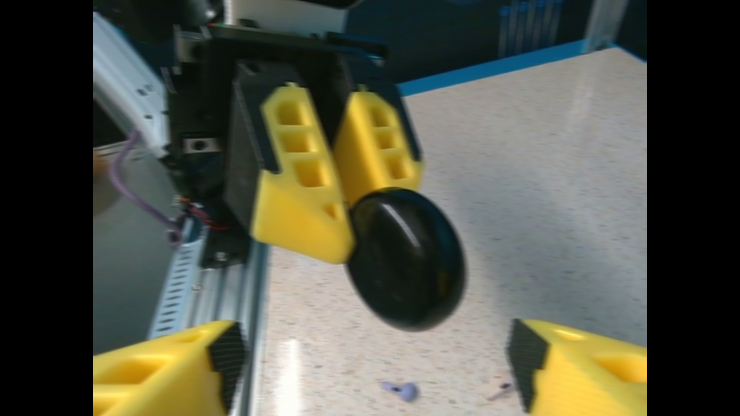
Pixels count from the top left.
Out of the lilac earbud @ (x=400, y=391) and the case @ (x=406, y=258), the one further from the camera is the lilac earbud.
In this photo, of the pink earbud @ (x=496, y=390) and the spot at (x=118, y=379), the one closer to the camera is the spot at (x=118, y=379).
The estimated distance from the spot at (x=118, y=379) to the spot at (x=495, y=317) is 0.348 meters.
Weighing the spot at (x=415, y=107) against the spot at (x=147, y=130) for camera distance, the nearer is the spot at (x=147, y=130).
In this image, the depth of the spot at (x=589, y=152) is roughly 0.494 meters.
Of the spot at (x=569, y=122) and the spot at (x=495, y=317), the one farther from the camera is the spot at (x=569, y=122).
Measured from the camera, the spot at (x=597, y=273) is 0.367 meters away.
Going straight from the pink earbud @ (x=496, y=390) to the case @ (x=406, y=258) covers 0.275 meters.
